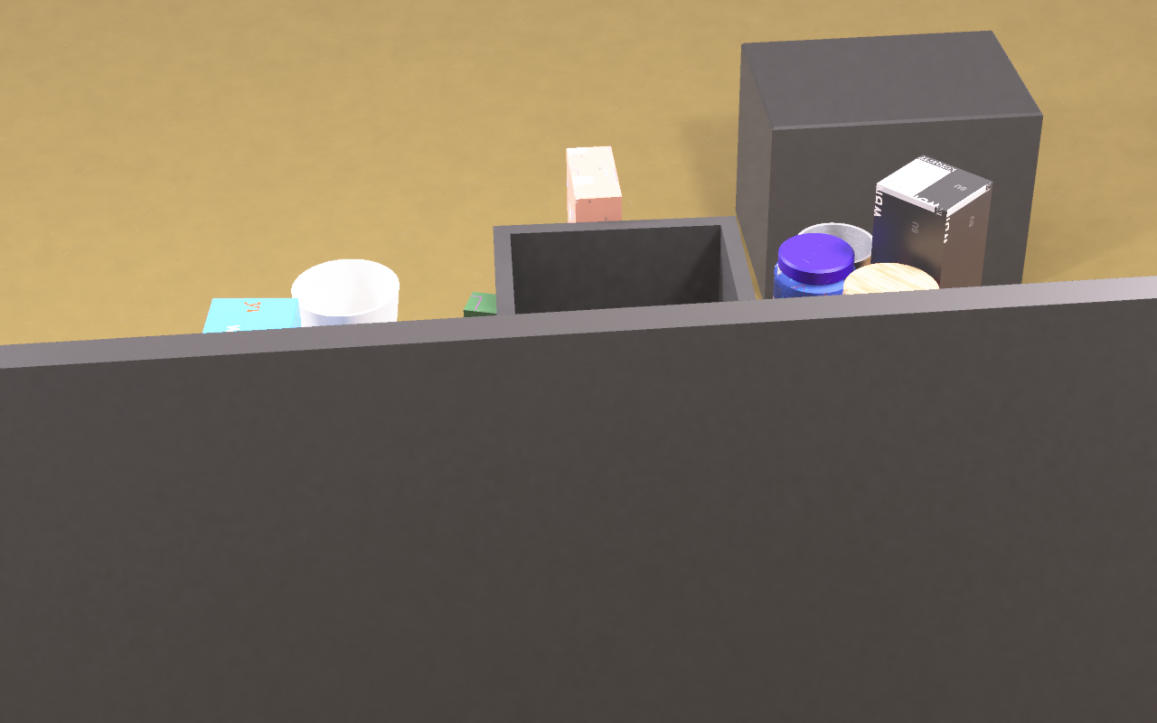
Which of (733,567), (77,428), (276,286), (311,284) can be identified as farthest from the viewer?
(276,286)

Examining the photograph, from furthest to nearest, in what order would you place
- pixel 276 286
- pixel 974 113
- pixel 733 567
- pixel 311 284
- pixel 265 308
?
pixel 276 286
pixel 974 113
pixel 311 284
pixel 265 308
pixel 733 567

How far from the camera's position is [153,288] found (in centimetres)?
339.3

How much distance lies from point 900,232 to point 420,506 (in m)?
0.760

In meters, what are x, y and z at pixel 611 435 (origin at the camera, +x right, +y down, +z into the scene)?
(0.016, 0.037, 1.008)

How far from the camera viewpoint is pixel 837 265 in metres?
1.698

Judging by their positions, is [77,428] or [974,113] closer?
[77,428]

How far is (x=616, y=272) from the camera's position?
168.5 cm

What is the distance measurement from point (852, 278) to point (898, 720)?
0.586m

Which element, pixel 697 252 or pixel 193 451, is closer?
pixel 193 451

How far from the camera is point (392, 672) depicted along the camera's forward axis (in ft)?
3.556

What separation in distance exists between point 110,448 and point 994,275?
8.268ft

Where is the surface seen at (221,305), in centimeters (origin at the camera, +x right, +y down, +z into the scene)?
(-27.9, -4.4, 159.1)

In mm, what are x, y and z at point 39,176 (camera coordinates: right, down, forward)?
(-985, -338, 3716)

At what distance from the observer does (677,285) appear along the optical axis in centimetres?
169.6

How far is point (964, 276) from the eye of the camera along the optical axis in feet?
5.576

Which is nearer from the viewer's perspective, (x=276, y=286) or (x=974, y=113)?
(x=974, y=113)

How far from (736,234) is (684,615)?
0.624 meters

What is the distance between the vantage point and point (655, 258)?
5.512 feet

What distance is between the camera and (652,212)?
357.9cm

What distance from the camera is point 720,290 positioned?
1.688m

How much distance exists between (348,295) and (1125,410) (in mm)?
867

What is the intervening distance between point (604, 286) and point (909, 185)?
10.40 inches
